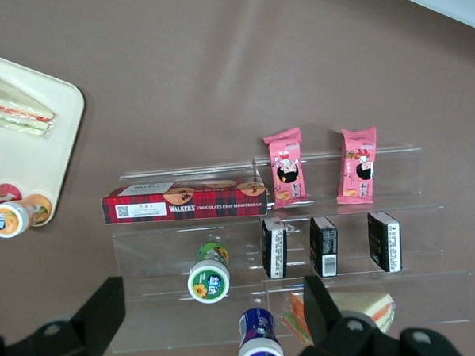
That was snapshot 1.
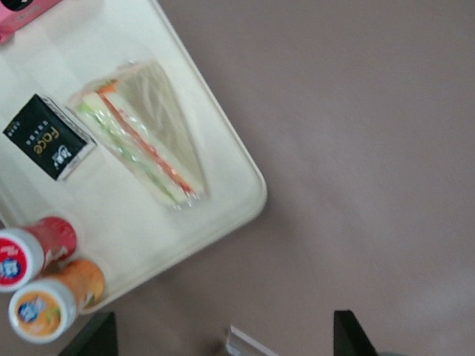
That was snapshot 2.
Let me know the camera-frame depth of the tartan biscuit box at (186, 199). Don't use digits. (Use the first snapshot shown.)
forty-four centimetres

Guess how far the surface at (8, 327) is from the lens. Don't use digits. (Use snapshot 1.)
fifty-nine centimetres

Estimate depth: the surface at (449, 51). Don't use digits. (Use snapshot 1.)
fifty-two centimetres

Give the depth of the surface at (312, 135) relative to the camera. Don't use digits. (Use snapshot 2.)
thirty-eight centimetres

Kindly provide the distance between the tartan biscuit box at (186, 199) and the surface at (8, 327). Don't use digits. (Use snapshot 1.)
forty-eight centimetres

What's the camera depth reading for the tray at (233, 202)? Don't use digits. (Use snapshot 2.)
thirty-nine centimetres

